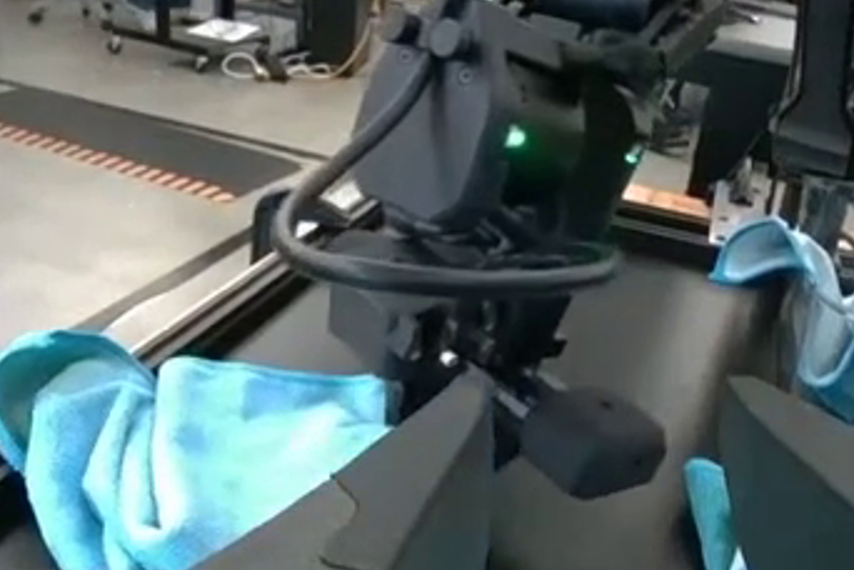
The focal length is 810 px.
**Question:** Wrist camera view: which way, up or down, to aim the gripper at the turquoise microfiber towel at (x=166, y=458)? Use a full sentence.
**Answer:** To aim directly at the turquoise microfiber towel at (x=166, y=458), the end effector must shift, in its own camera frame, down.

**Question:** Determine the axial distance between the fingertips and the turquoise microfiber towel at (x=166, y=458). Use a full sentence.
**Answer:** Counting only the direction the gripper points, the turquoise microfiber towel at (x=166, y=458) is ahead of the jaw tips by 20 centimetres.

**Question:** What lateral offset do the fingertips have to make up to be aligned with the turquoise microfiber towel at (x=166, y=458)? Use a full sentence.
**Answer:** The arm's lateral step to align the jaws with the turquoise microfiber towel at (x=166, y=458) is 17 centimetres to the left.

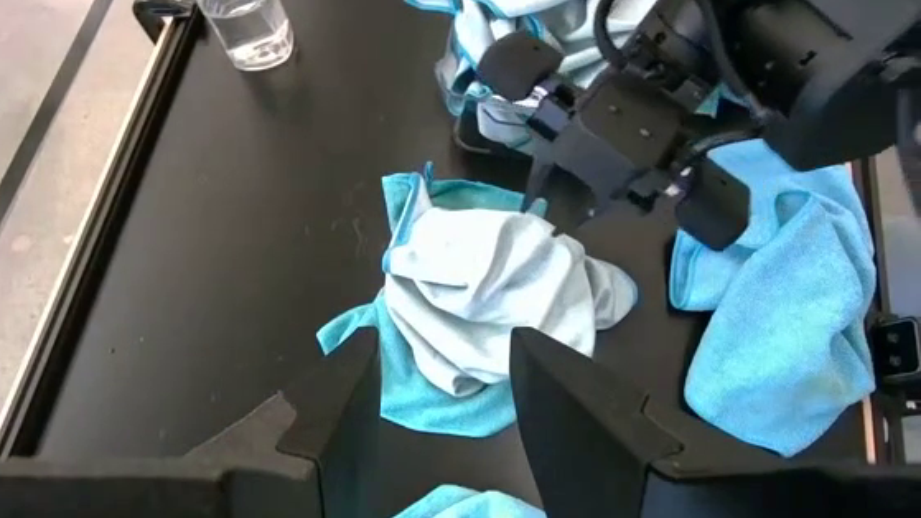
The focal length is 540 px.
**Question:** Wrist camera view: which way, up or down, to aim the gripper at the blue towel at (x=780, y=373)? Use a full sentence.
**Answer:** To aim directly at the blue towel at (x=780, y=373), the end effector must shift, in its own camera frame, down.

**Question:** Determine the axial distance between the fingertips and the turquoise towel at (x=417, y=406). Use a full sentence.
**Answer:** Counting only the direction the gripper points, the turquoise towel at (x=417, y=406) is ahead of the jaw tips by 29 centimetres.

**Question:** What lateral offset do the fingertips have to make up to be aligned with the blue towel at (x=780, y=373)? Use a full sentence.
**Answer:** The arm's lateral step to align the jaws with the blue towel at (x=780, y=373) is 28 centimetres to the right.

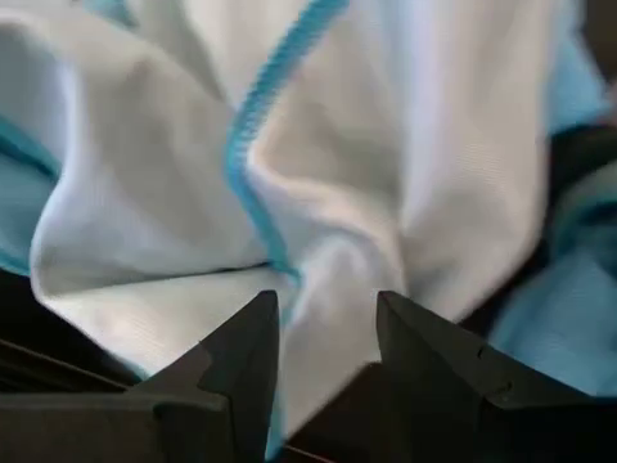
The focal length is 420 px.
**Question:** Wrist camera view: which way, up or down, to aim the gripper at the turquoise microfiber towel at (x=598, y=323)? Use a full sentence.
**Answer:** To aim directly at the turquoise microfiber towel at (x=598, y=323), the end effector must shift, in its own camera frame, down.

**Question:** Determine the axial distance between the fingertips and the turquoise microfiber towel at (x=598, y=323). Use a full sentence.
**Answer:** Counting only the direction the gripper points, the turquoise microfiber towel at (x=598, y=323) is ahead of the jaw tips by 4 centimetres.

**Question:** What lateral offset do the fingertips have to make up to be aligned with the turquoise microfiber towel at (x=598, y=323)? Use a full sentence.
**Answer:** The arm's lateral step to align the jaws with the turquoise microfiber towel at (x=598, y=323) is 11 centimetres to the right.

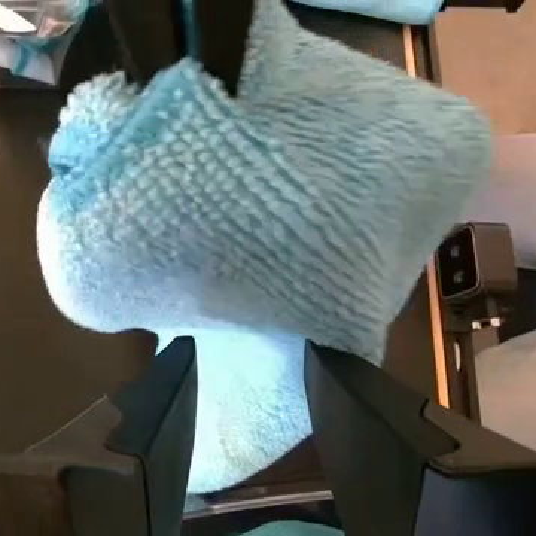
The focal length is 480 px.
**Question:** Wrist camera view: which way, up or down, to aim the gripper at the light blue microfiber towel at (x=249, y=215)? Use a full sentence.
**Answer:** To aim directly at the light blue microfiber towel at (x=249, y=215), the end effector must shift, in its own camera frame, up.

